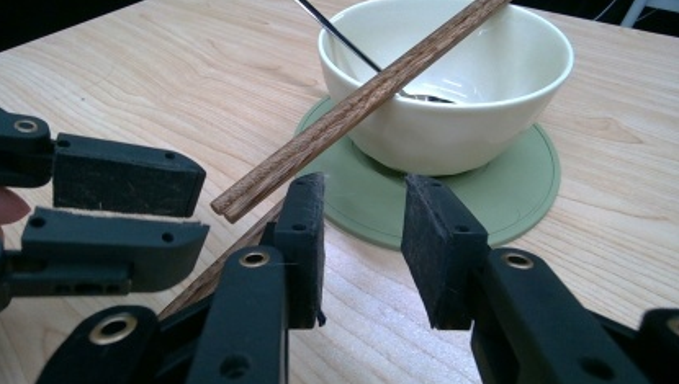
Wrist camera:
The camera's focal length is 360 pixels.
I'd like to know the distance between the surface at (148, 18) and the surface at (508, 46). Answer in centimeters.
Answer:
approximately 37 centimeters
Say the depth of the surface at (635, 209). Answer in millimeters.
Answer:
approximately 187 millimeters
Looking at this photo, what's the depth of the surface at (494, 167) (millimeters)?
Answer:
approximately 205 millimeters
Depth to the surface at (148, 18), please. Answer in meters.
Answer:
approximately 0.38 meters
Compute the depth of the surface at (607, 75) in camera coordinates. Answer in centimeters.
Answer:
approximately 28 centimeters
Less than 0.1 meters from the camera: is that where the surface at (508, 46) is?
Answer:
no
